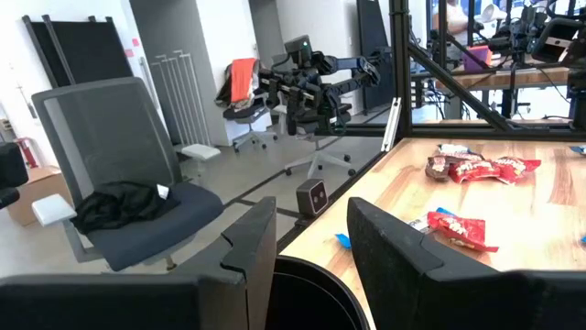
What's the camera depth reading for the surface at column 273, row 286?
About 0.21m.
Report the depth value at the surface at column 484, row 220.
About 0.38m.
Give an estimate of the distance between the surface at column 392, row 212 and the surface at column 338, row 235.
About 0.10m.
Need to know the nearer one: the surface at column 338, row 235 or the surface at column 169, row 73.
The surface at column 338, row 235.
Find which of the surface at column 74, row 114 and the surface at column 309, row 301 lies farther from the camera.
The surface at column 74, row 114.
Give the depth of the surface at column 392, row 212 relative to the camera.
About 0.45m.
